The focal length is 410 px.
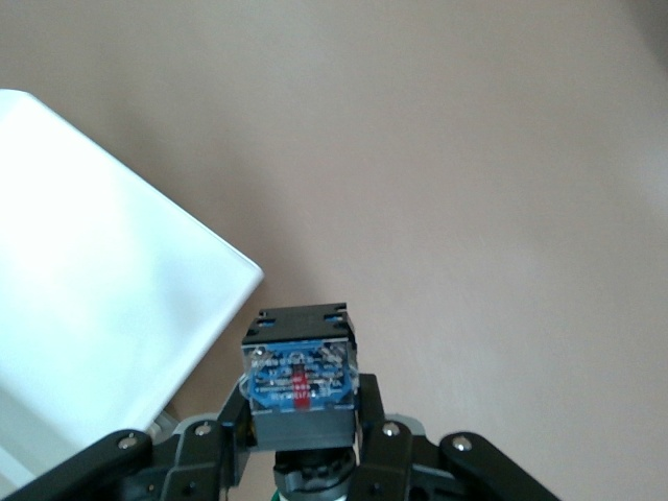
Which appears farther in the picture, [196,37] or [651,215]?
[196,37]

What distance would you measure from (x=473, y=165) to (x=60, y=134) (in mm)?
382

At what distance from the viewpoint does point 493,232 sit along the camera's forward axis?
1.245ft

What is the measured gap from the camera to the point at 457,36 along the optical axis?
1.330 ft

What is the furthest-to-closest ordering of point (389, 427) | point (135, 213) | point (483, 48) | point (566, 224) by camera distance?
point (483, 48) → point (566, 224) → point (135, 213) → point (389, 427)

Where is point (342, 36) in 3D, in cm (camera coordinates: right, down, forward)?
(0.6, -22.2, 41.1)

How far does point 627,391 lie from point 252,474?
345 millimetres

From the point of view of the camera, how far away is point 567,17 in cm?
40.2

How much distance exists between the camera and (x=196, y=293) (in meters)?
0.343

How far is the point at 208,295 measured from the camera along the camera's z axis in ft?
1.120

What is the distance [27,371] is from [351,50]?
418 millimetres

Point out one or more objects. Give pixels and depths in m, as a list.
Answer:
- button (302,378): 0.127 m

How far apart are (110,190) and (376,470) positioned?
35.2 cm

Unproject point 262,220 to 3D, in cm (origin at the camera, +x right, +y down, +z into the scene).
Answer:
(-7.2, -3.0, 39.2)

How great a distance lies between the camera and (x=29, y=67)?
0.426 m

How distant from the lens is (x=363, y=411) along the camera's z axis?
12.9 cm

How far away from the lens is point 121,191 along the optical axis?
1.165ft

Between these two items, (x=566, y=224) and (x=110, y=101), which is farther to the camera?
(x=110, y=101)
